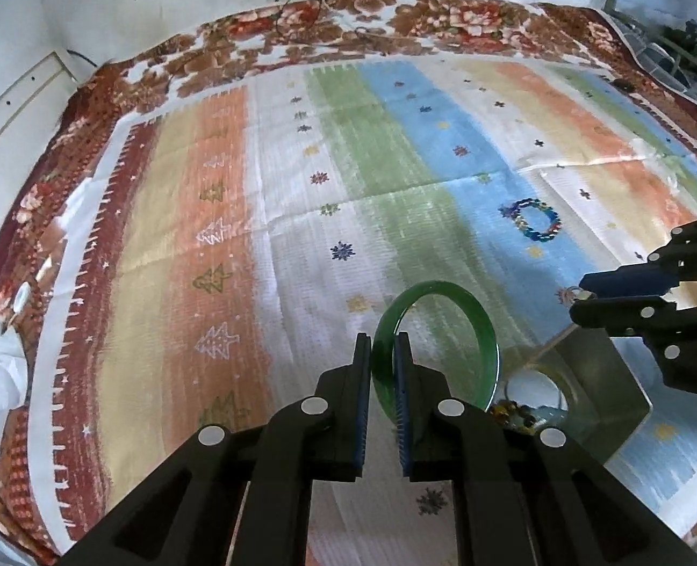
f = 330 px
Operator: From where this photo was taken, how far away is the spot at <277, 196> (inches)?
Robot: Its depth is about 14.6 in.
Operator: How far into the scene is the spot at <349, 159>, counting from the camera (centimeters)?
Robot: Roughly 39.8 cm from the viewpoint.
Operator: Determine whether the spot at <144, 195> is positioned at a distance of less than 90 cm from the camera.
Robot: yep
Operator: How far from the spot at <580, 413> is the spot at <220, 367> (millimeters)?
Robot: It comes to 301 mm.
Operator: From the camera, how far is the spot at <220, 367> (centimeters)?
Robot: Depth: 25.9 cm.
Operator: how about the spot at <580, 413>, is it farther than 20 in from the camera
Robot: nope
